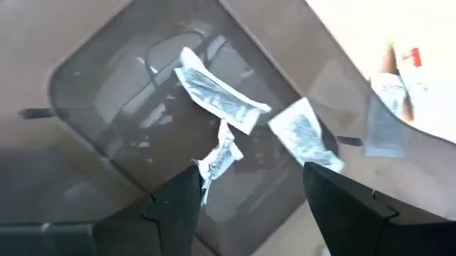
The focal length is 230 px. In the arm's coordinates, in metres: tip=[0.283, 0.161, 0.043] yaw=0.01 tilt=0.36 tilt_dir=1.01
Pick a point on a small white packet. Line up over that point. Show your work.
Small white packet: at (214, 95)
Going straight down, the gripper lands at: (234, 157)
Error right in the image ≈ -0.012 m
Error up in the image ≈ 0.039 m
Image right, in the arm's axes = (cos(yaw), sin(yaw)) = (cos(0.01), sin(0.01)) = (1.000, 0.010)
Image up, in the arm's axes = (-sin(yaw), cos(yaw)) = (-0.010, 1.000)
Move = error right × image right + error up × image up = -0.012 × (1.000, 0.010) + 0.039 × (-0.010, 1.000) = (-0.012, 0.039) m
Goal = tip + move = (0.283, 0.161) + (-0.012, 0.039) = (0.271, 0.200) m
Distance to move = √((-0.012)² + 0.039²) = 0.041 m
Lined up before moving (within 0.02 m)? 0.041 ≥ 0.02, so no
